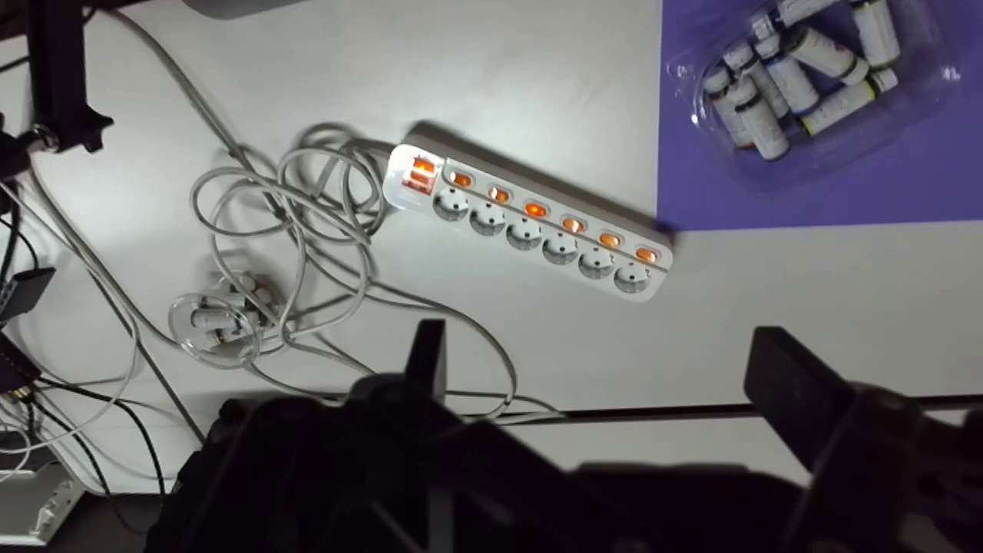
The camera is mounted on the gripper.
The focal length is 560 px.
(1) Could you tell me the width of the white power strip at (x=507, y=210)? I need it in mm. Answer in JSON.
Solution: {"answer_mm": 84}
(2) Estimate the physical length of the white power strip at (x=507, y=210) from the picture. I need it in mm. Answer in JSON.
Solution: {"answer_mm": 313}
